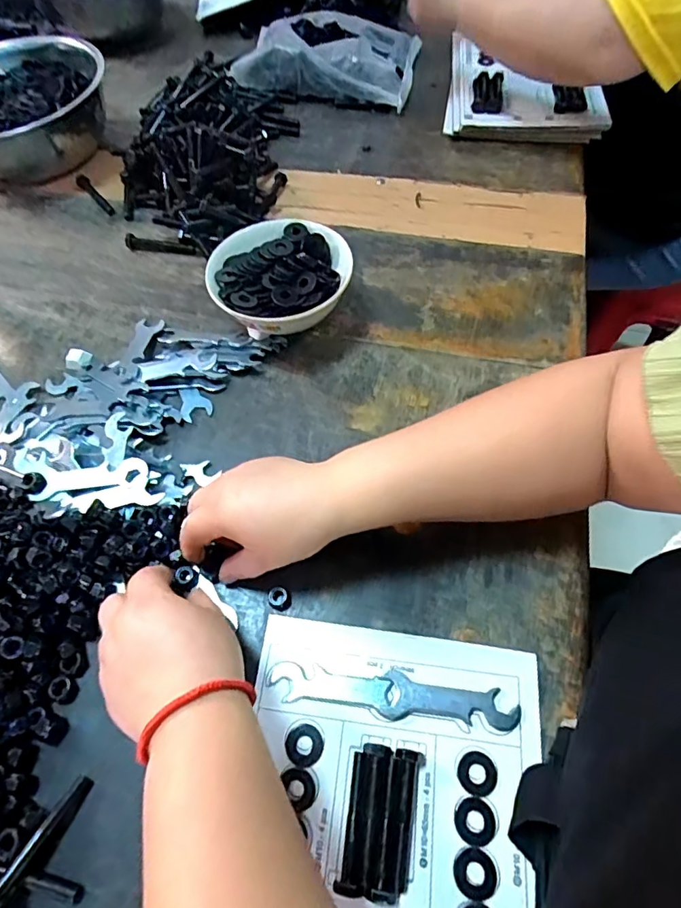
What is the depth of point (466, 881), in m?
0.290
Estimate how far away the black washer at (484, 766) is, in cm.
31.6
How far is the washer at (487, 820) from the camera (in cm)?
30.4
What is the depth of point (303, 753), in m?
0.326
